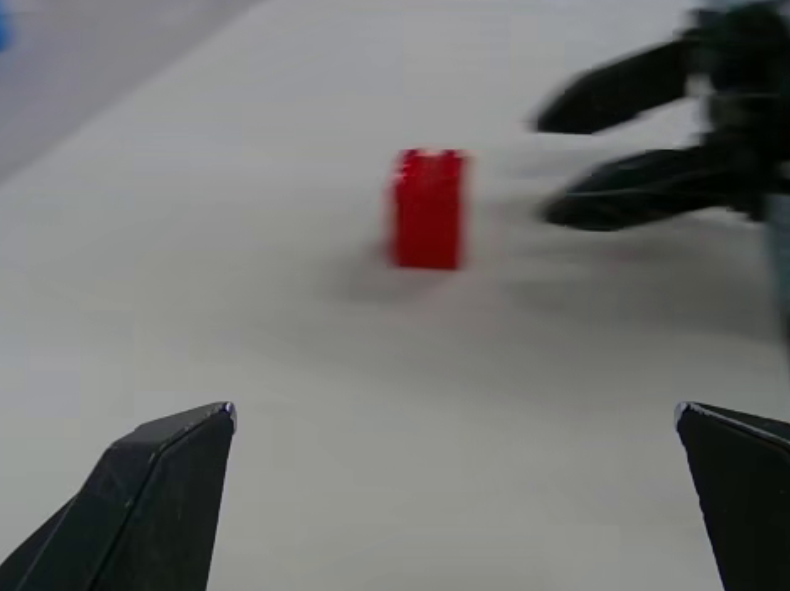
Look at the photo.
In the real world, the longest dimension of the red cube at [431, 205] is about 4.7cm.
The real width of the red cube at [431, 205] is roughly 2.8cm.
